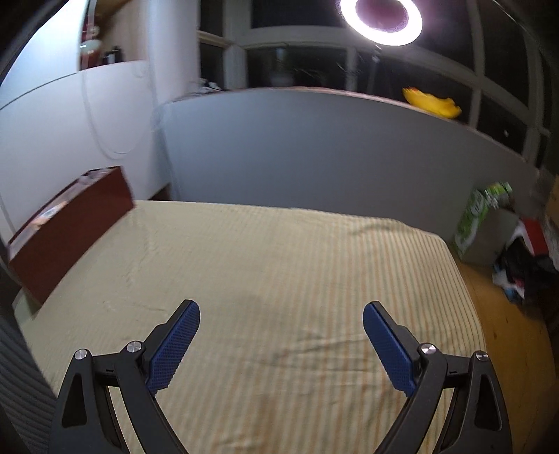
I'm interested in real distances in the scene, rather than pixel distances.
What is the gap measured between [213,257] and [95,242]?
292mm

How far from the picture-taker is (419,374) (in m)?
0.057

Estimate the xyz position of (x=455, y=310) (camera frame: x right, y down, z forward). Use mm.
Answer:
(213, 84, 189)

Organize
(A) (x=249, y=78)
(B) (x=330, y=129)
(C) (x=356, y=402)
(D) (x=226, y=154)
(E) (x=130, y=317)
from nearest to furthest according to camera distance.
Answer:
(C) (x=356, y=402)
(E) (x=130, y=317)
(B) (x=330, y=129)
(D) (x=226, y=154)
(A) (x=249, y=78)

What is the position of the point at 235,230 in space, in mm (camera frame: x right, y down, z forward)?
(-66, -17, 311)

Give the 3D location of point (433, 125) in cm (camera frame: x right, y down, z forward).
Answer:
(43.3, -33.0, 43.1)

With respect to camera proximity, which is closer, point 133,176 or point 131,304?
point 131,304

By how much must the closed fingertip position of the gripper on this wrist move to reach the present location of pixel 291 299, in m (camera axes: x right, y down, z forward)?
(0.011, 0.024, 0.093)

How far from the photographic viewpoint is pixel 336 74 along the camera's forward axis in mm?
930

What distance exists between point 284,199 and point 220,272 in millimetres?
510

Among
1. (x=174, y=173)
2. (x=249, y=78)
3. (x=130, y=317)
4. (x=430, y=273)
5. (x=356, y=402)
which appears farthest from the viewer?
(x=249, y=78)

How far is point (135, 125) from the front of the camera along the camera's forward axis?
51.2 centimetres

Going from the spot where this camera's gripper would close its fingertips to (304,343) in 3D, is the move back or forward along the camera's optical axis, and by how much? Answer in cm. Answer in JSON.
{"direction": "forward", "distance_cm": 5.5}

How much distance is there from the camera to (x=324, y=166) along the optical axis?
612 mm

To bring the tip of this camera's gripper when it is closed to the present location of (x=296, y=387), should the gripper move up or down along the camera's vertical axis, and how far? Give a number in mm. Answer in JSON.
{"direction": "down", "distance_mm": 86}

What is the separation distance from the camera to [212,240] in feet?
0.974

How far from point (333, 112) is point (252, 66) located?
93.6 cm

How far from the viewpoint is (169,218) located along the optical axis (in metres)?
0.344

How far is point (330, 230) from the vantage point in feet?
0.994

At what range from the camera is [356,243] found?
0.283 meters

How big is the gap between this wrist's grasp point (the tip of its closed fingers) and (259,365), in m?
0.086

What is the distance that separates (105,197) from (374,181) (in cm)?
70.4

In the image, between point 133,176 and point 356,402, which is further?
point 133,176

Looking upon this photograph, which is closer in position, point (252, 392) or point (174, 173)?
point (252, 392)

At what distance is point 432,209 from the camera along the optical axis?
0.598 meters

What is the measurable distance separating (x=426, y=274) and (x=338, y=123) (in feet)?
1.530

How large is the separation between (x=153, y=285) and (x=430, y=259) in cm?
38.0
